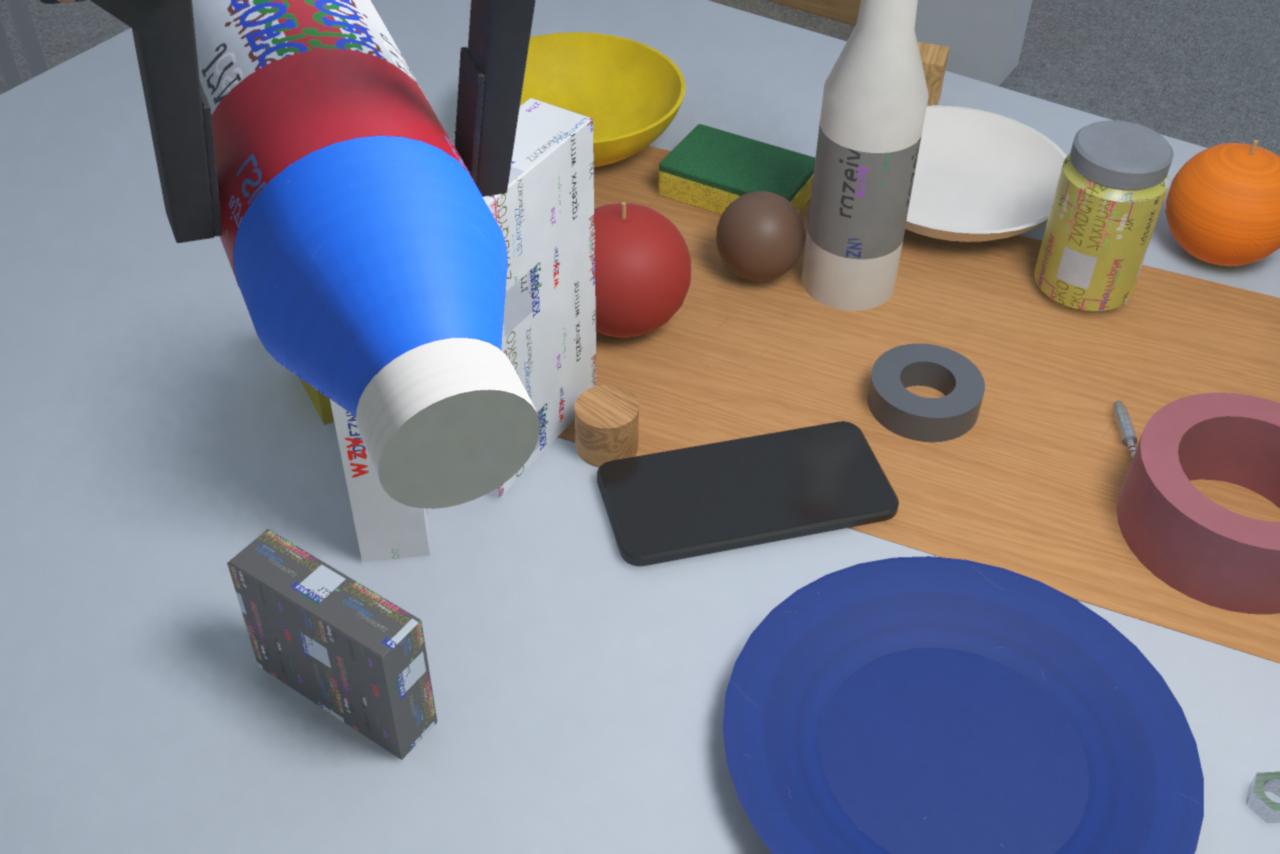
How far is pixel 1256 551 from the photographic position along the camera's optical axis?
25.50 inches

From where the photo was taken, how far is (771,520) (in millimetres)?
708

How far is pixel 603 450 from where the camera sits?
737 mm

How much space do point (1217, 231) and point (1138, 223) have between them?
8.4cm

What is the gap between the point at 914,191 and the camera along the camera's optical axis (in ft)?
3.09

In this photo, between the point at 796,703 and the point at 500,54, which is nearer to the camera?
the point at 500,54

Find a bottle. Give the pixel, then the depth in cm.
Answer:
(363, 242), 24.0 cm

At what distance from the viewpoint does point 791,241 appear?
0.84 m

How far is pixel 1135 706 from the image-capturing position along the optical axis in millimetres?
619

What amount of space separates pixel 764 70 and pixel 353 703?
66.1 cm

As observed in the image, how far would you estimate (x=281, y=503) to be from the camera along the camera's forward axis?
2.379 ft

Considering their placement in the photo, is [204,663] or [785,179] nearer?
[204,663]

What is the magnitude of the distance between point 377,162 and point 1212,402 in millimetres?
591

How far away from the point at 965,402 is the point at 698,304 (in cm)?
18.5

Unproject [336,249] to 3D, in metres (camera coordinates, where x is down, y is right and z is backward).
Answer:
(-0.032, -0.054, -0.240)

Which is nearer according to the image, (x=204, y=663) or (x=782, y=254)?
(x=204, y=663)

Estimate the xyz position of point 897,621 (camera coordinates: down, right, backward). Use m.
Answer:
(0.095, 0.126, -0.660)

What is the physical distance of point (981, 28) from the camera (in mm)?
2510
